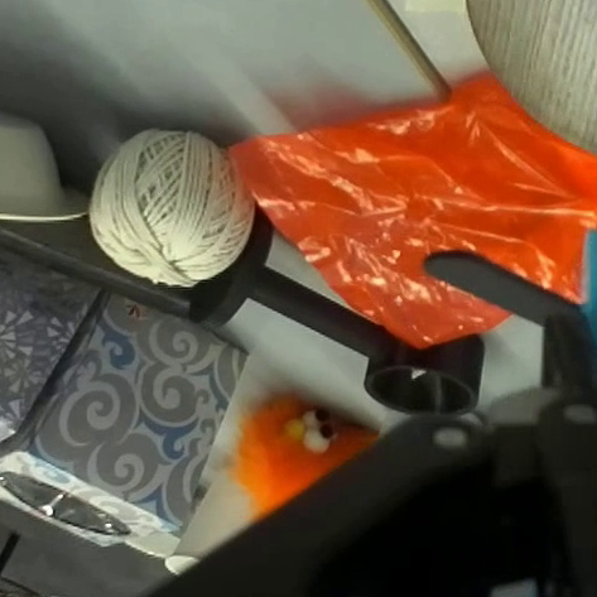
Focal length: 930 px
* **the twine ball width across (centimeters):** 7.7
* **the orange fluffy toy distance to camera (centimeters):** 67.3
